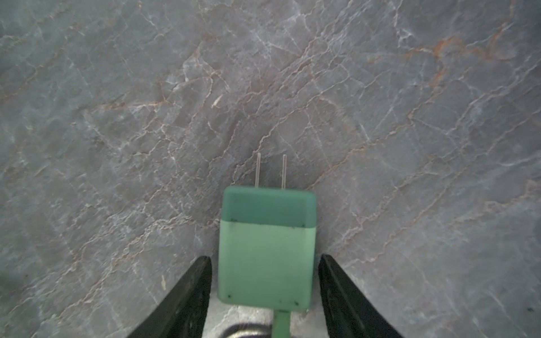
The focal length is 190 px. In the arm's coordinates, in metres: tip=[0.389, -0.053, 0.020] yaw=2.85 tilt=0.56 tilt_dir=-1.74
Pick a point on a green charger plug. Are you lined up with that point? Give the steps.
Green charger plug: at (267, 222)
Where the gripper would land: (263, 269)
Gap right in the image: about 0.003 m
Gap up in the image: about 0.025 m
Image right, in the arm's axes = (cos(yaw), sin(yaw)) = (cos(2.85), sin(2.85)) = (-0.958, 0.287)
Image up, in the arm's axes = (-sin(yaw), cos(yaw)) = (-0.287, -0.958)
Move = gap right * image right + gap up * image up = 0.003 * (-0.958, 0.287) + 0.025 * (-0.287, -0.958) = (-0.010, -0.023) m
New position = tip + move = (0.389, -0.053) + (-0.010, -0.023) = (0.379, -0.076) m
Length of the move = sqrt((-0.010)^2 + (-0.023)^2) = 0.025 m
Lined up (within 0.02 m)? 0.025 >= 0.02, so no
